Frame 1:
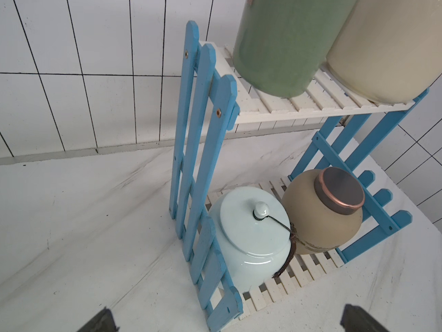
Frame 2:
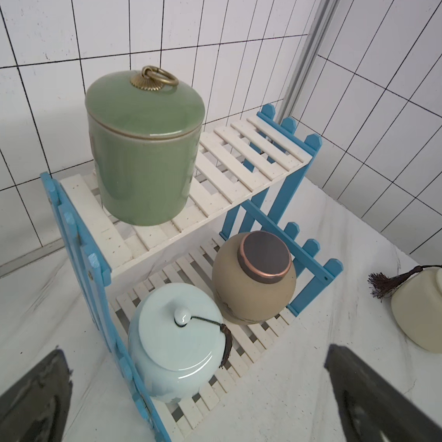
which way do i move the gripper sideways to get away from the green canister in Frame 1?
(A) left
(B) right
(A)
